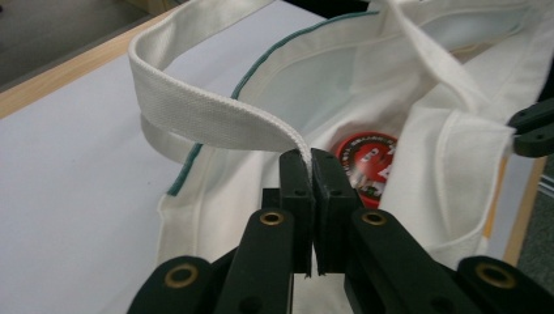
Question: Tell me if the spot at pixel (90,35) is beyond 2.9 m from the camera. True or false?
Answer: False.

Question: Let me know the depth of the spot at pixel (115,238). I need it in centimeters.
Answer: 24.5 cm.

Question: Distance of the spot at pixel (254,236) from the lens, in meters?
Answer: 0.066 m.

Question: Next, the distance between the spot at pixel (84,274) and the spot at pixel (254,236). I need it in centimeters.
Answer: 23.6 cm.

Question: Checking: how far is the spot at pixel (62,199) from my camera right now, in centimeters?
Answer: 26.6 cm.

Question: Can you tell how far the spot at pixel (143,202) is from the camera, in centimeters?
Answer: 26.6 cm.

